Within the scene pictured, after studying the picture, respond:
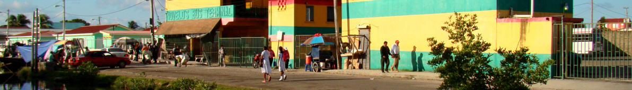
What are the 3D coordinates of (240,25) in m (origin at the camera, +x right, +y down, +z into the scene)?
(-4.04, -1.03, 30.08)

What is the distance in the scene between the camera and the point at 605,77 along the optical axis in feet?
49.8

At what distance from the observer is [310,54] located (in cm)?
2183

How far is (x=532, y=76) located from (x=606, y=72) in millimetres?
8323

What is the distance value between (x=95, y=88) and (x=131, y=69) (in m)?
8.07

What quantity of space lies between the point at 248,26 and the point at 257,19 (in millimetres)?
1628

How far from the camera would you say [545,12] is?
17.7 meters

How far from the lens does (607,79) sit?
14.9m

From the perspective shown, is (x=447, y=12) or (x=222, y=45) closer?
(x=447, y=12)

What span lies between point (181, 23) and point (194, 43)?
4.61 feet

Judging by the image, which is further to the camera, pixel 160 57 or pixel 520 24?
pixel 160 57

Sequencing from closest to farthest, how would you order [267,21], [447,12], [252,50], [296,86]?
[296,86] → [447,12] → [252,50] → [267,21]

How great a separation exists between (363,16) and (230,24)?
10074 millimetres

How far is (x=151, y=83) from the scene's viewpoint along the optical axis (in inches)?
585

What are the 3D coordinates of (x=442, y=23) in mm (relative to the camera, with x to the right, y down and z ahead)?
(4153, -723, 18484)

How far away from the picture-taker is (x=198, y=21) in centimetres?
3094

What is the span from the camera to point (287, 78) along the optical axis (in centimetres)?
1781

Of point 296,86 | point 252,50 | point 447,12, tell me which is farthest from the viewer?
point 252,50

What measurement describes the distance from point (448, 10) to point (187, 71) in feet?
34.6

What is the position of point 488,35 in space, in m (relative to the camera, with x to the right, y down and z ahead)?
(5.25, -0.30, 17.17)

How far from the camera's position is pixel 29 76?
2280 centimetres

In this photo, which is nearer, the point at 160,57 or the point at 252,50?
the point at 252,50

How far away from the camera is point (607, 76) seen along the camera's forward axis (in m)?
14.9
